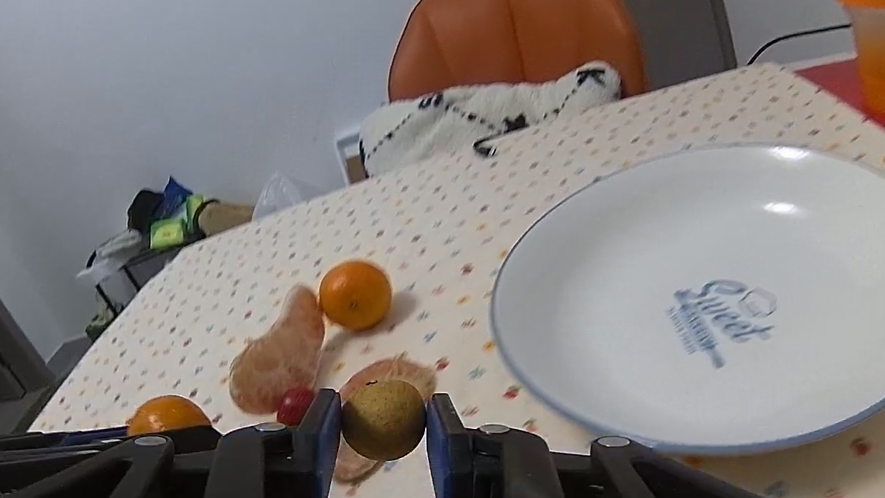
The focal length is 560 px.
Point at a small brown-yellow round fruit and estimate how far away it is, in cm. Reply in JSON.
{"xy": [381, 415], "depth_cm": 12.6}
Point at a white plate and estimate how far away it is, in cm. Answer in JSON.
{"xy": [740, 297], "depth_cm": 21.6}
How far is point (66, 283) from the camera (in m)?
2.393
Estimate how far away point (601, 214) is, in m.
0.281
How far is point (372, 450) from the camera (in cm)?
12.6
